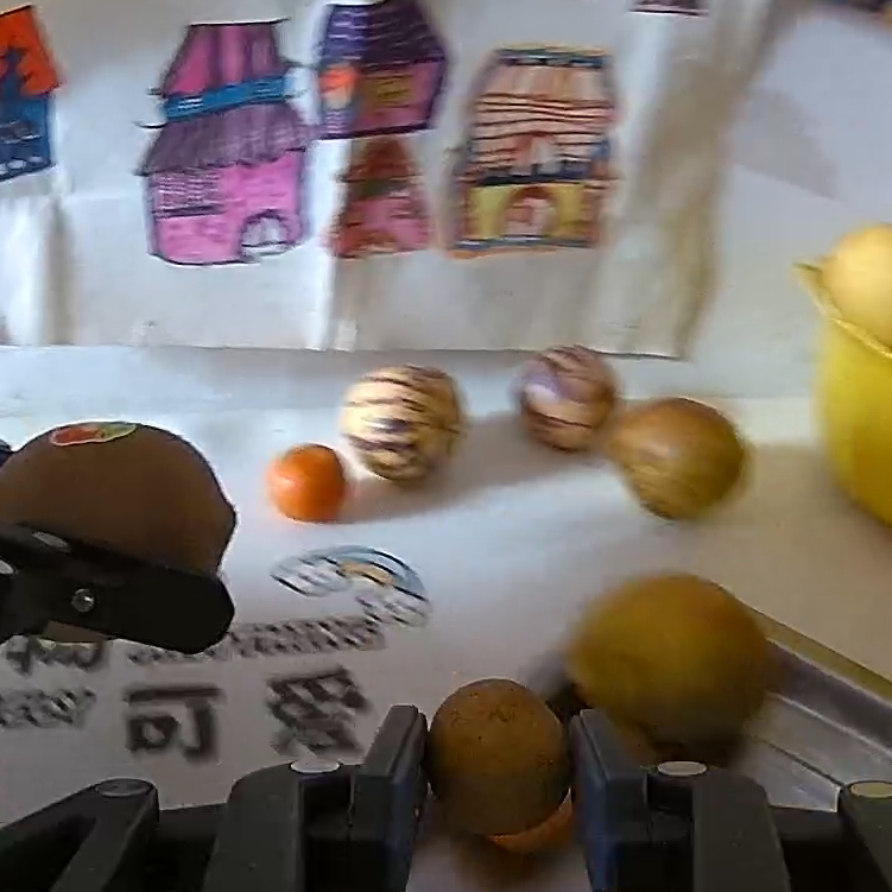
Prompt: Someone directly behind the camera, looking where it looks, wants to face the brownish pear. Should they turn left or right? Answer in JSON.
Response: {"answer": "right"}

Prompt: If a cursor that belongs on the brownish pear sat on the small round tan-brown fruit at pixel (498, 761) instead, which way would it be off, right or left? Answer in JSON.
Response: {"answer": "left"}

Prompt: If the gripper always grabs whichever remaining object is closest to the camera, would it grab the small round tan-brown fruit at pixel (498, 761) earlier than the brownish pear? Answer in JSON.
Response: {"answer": "yes"}

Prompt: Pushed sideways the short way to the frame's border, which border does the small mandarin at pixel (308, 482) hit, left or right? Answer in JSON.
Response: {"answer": "left"}

